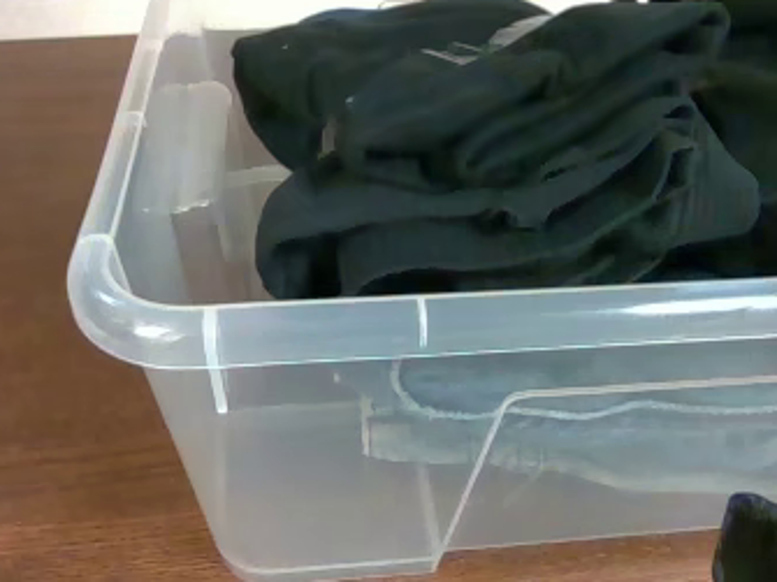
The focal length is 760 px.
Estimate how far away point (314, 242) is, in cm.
18.4
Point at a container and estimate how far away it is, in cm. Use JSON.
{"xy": [404, 430], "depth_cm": 18.7}
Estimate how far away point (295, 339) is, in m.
0.154
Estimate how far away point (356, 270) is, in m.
0.179
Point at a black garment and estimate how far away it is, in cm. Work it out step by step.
Location: (527, 165)
Edges: (294, 166), (713, 135)
Apparent size = √((713 - 294)² + (166 - 135)²) = 420 px
Actual size ≈ 10.8 cm
Depth = focal length · actual size / apparent size = 760 · 10.8 / 420 = 19.5 cm
